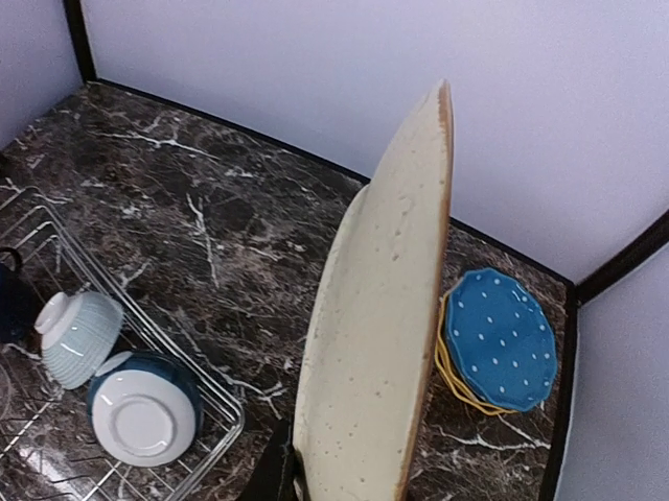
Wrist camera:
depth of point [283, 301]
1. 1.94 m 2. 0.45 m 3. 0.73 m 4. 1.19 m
2
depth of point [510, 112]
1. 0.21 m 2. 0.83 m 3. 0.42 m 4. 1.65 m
3
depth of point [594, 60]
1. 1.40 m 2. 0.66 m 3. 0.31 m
3
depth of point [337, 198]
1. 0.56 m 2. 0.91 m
1
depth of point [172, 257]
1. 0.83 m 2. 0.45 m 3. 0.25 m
2
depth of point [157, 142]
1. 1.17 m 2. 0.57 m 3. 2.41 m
2
